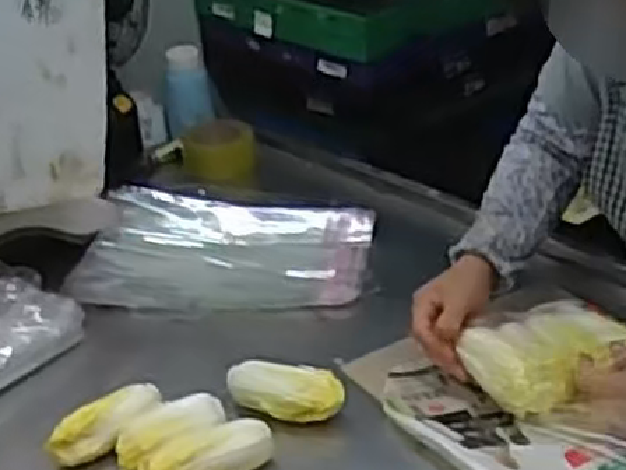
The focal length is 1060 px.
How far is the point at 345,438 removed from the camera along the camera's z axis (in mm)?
1004

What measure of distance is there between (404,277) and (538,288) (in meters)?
0.161

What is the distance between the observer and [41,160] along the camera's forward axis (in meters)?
1.161

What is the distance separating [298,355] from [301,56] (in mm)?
603

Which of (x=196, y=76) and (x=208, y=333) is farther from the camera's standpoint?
(x=196, y=76)

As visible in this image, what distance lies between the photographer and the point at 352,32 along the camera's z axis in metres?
1.503

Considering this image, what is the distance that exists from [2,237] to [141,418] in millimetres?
419

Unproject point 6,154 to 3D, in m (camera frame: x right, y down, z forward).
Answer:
(-0.320, -0.083, 1.128)

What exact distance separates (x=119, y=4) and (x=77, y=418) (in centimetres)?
75.5

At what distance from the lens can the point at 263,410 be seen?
101.8cm

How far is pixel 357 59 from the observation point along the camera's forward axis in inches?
59.26

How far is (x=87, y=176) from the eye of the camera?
1212mm

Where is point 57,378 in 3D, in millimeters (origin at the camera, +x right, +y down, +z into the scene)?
(-276, 155, 1148)

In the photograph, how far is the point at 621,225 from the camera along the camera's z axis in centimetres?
109.4

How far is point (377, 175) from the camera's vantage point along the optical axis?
148.2 cm

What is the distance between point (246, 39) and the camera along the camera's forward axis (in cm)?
171.8

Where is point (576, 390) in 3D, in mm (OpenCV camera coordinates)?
(252, 149, 1002)

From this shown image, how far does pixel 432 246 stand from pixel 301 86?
1.508 ft

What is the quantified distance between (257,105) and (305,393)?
82.2cm
